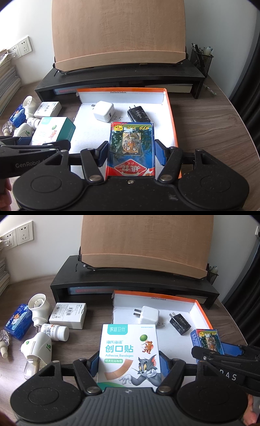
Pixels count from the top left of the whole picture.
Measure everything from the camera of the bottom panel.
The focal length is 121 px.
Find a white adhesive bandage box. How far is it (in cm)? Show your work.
Location: (129, 354)
Edges: (99, 353), (159, 357)
Size in the image = √((159 - 99)² + (357 - 353)²) = 60 px
Physical size ≈ 6.5 cm
Depth = focal length · physical size / size in the image = 121 · 6.5 / 60 = 13.1 cm
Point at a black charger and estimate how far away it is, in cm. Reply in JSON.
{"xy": [179, 325], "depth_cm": 26.3}
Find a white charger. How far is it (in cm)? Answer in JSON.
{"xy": [149, 317], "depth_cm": 25.2}
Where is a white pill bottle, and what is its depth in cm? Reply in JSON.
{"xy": [55, 331], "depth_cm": 19.7}
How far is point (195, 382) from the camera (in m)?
0.061
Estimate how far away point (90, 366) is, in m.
0.100
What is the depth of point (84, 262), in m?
0.243
